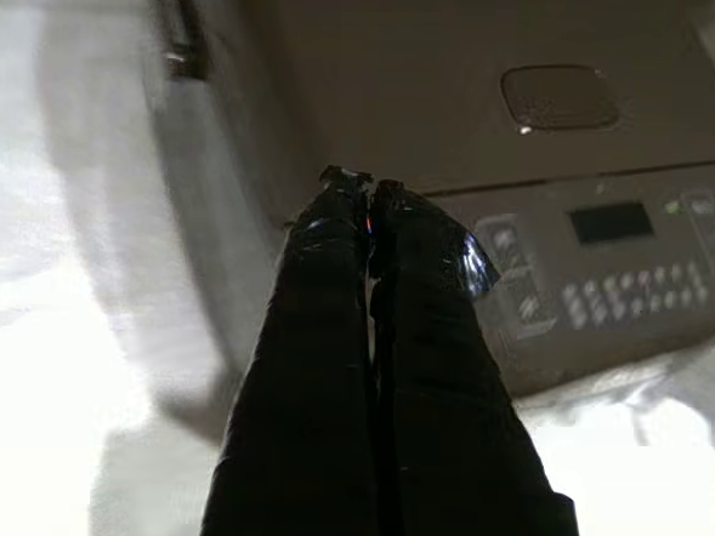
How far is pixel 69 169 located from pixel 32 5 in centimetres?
13.0

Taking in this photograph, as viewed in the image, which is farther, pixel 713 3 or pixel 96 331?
pixel 713 3

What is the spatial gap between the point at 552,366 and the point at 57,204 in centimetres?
32.2

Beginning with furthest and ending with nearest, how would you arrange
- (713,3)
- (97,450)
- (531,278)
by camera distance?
(713,3) > (97,450) > (531,278)

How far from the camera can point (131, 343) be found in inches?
18.07

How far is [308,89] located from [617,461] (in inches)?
13.74

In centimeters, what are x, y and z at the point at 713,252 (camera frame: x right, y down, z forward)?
(15.6, -0.7, 36.3)

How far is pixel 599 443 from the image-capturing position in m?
0.541

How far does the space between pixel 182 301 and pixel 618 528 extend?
309 mm

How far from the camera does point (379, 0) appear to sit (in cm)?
36.9

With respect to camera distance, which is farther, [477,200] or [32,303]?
[32,303]

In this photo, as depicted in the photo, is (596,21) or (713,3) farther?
(713,3)

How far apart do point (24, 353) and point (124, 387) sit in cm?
5.9

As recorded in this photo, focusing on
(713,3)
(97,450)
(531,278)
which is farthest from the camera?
(713,3)

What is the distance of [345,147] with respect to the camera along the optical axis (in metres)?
0.323

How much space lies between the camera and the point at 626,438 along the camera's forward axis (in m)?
0.553

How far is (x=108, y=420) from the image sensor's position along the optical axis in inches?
17.07

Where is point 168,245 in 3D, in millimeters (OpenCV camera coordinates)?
(-122, -14, 498)

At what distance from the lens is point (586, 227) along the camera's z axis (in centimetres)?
34.7

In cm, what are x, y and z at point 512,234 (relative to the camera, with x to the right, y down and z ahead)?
(6.3, -1.4, 33.3)

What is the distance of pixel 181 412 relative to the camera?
450 mm

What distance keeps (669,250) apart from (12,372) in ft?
1.120

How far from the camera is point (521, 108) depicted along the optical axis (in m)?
0.369
